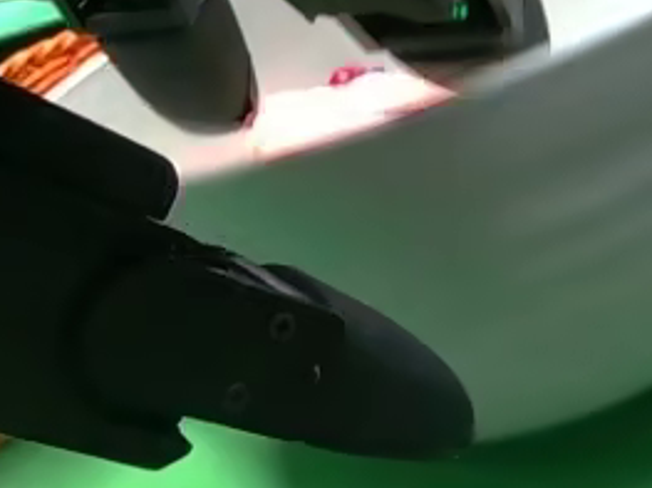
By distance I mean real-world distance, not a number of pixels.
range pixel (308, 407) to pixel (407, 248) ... 45 mm
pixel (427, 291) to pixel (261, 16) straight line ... 167 mm
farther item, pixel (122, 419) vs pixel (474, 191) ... pixel (474, 191)
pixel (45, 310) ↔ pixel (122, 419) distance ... 16 mm
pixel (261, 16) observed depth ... 301 mm
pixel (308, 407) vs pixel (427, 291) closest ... pixel (308, 407)
